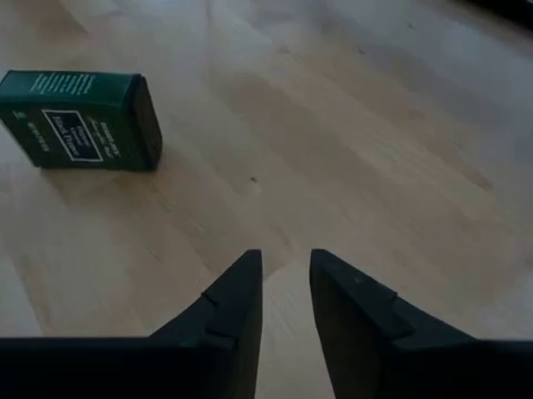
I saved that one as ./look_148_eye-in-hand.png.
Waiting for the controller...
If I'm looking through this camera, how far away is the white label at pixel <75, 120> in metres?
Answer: 0.200 m.
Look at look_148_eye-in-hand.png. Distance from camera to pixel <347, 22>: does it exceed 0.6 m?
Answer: No.
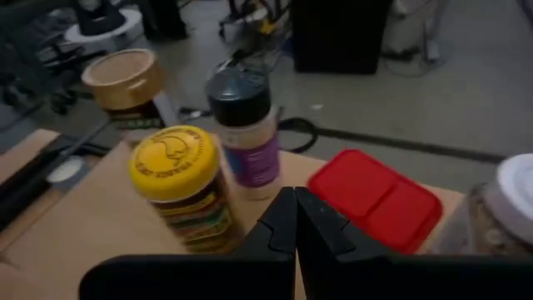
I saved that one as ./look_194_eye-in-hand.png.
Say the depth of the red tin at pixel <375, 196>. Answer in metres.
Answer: 0.146 m.
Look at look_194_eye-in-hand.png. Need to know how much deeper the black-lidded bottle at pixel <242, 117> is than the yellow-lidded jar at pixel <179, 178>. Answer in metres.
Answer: 0.044 m.
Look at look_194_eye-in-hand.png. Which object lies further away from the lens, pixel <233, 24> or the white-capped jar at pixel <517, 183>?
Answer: Pixel <233, 24>.
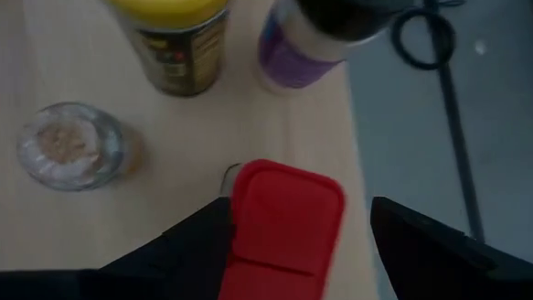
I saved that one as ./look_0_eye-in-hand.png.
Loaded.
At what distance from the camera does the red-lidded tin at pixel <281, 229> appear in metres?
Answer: 0.114 m.
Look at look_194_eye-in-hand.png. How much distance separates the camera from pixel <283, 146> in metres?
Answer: 1.573 m.
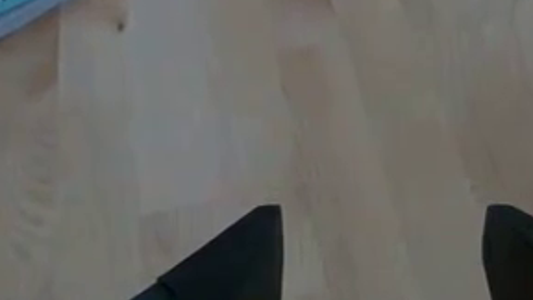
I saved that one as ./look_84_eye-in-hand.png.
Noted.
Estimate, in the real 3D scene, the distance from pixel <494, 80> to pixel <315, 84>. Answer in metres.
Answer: 0.107 m.
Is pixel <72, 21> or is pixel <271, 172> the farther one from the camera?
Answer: Pixel <72, 21>.
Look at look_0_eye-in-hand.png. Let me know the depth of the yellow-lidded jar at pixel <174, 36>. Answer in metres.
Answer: 0.100 m.
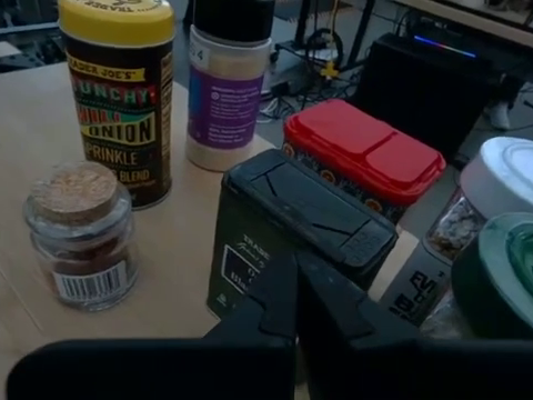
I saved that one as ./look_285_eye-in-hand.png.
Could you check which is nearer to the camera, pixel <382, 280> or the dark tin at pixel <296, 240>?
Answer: The dark tin at pixel <296, 240>.
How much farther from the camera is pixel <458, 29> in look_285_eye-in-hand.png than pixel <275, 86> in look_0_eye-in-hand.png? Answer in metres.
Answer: 1.705 m.
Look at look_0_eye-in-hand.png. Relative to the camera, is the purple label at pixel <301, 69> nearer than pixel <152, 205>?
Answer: Yes.
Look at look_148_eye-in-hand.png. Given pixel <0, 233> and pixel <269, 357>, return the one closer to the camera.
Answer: Pixel <269, 357>.
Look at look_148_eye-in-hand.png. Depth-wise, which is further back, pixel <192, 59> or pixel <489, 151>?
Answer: Pixel <192, 59>.
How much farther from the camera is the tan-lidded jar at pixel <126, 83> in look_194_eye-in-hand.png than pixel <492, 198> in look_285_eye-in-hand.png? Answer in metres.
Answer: 0.104 m.
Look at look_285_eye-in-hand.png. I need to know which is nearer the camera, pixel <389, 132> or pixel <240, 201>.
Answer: Pixel <240, 201>.
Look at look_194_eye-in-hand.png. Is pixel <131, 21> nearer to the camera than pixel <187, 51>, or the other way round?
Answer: Pixel <131, 21>.
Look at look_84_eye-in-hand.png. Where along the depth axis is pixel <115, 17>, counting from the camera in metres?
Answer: 0.389 m.
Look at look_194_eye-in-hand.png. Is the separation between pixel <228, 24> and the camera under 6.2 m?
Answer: Yes.
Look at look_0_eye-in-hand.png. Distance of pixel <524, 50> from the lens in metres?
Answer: 1.407 m.
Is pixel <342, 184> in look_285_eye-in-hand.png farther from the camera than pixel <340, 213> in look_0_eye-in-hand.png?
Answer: Yes.
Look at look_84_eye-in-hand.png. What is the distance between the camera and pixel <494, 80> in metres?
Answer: 0.343 m.
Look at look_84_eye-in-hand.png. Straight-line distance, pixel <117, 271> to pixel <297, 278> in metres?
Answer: 0.088 m.
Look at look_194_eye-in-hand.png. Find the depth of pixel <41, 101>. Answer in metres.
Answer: 2.159 m.
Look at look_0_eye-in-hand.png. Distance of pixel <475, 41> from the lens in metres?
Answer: 1.350 m.
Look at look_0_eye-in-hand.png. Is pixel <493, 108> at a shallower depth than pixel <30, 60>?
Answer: No.
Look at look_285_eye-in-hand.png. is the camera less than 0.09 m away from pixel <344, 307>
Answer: Yes.
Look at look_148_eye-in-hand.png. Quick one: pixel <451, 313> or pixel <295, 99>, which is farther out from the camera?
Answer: Pixel <295, 99>.
